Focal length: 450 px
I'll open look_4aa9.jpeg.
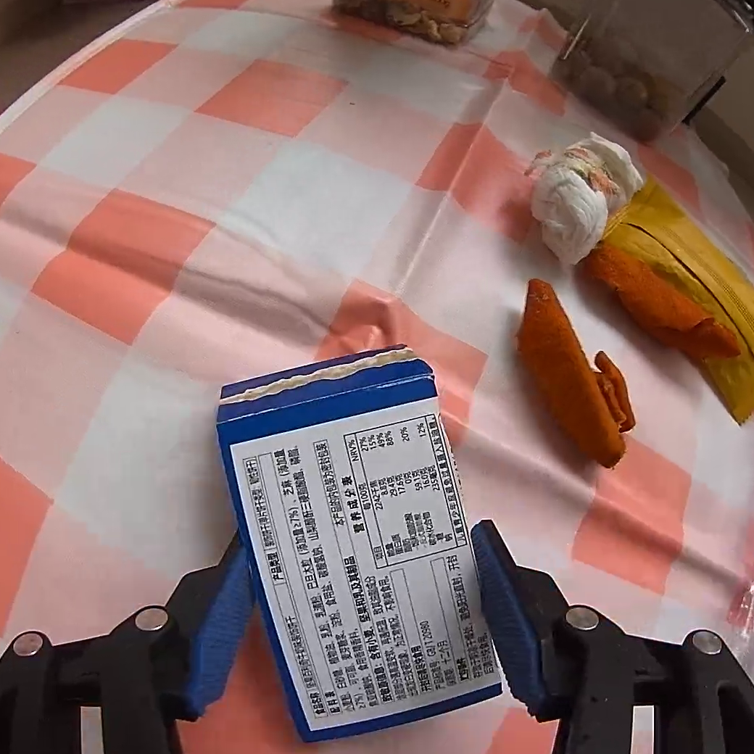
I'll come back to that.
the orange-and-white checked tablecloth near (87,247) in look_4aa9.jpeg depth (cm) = 13.8
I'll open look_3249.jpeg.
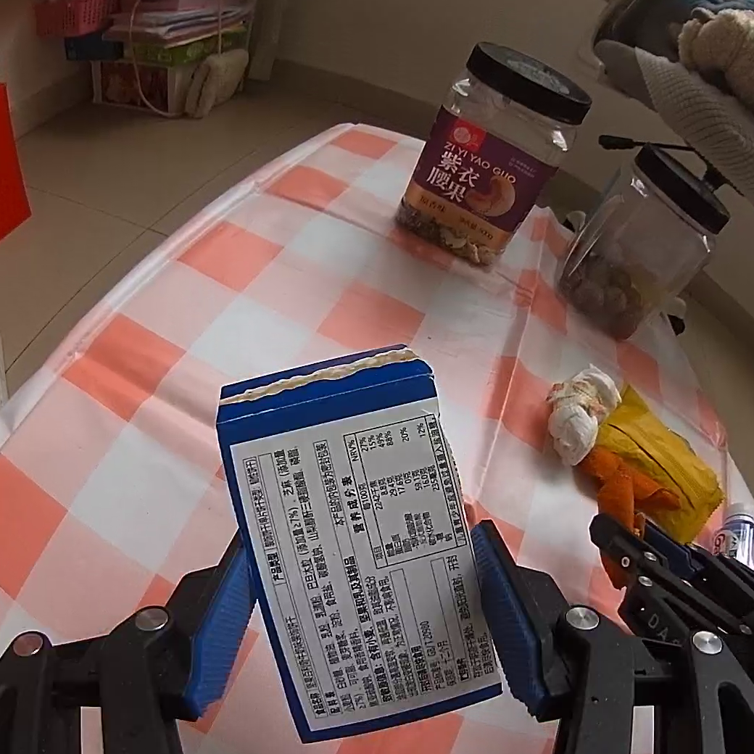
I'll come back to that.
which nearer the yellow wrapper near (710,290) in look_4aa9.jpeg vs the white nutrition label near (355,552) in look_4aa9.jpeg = white nutrition label
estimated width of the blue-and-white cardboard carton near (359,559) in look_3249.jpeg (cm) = 5.5
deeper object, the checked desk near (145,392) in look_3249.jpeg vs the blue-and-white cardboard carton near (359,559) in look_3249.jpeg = checked desk
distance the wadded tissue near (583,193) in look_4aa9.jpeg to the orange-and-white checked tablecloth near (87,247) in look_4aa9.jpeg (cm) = 19.6
